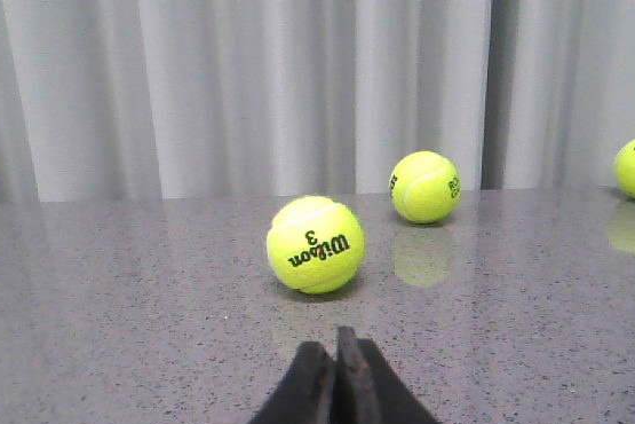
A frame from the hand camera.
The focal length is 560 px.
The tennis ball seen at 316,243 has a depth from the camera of 36.4 centimeters.
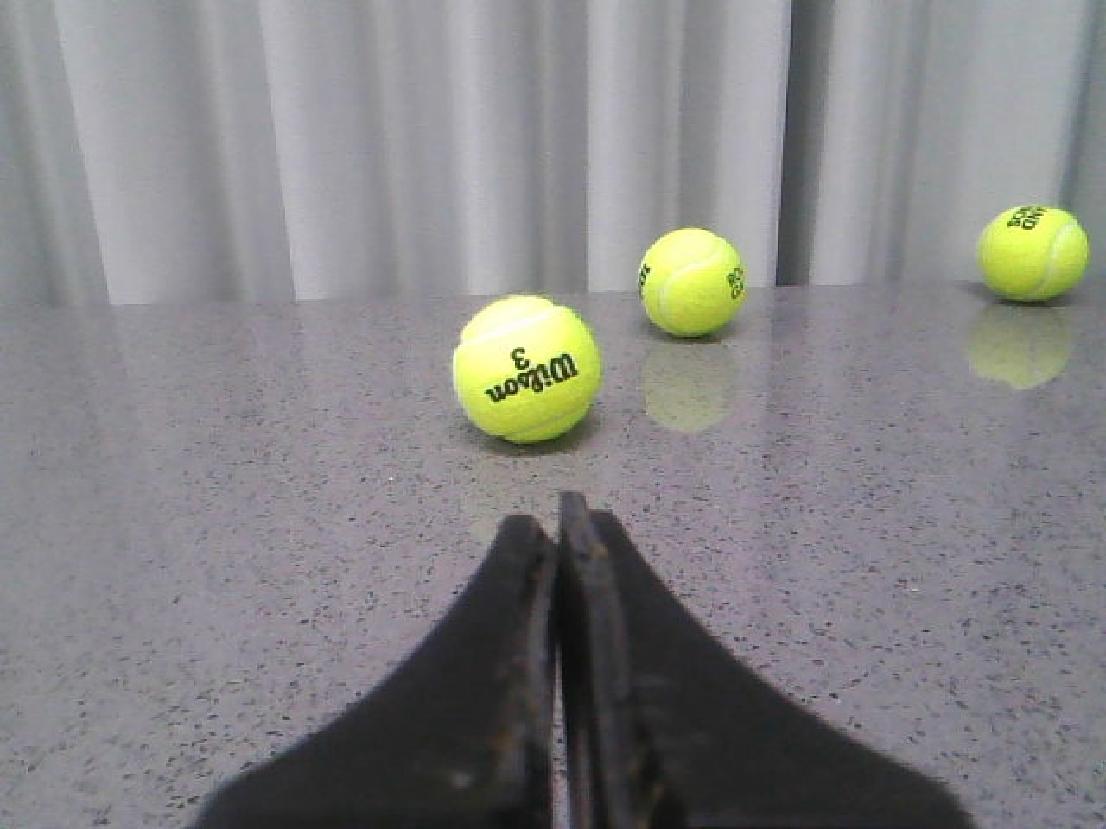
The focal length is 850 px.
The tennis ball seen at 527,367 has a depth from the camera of 36.4 centimeters.
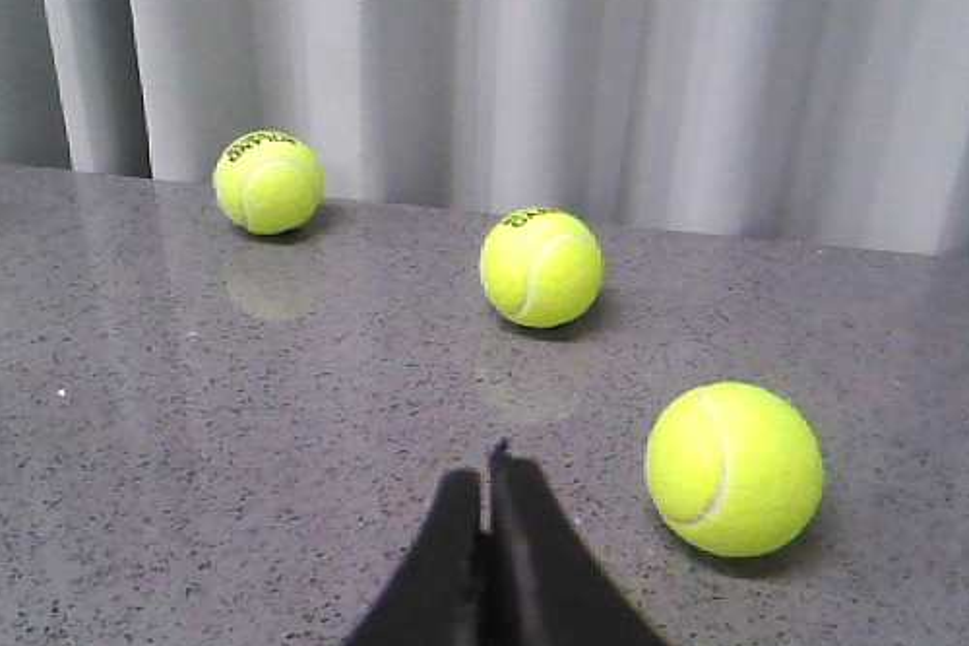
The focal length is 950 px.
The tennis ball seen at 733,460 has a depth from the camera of 35.0 centimeters.
